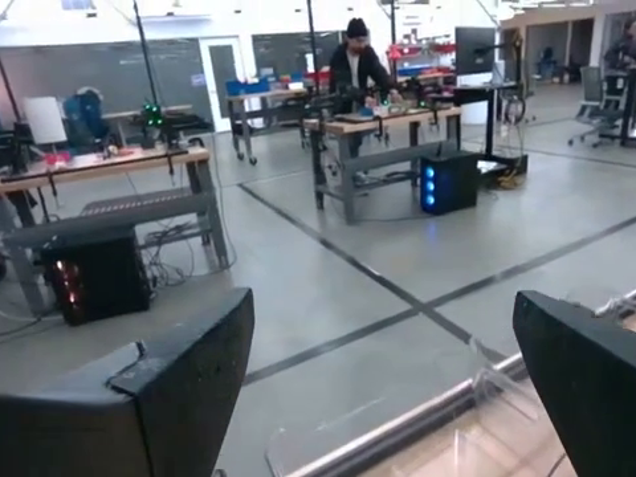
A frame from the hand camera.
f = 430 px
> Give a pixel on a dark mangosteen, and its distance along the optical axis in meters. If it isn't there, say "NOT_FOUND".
NOT_FOUND
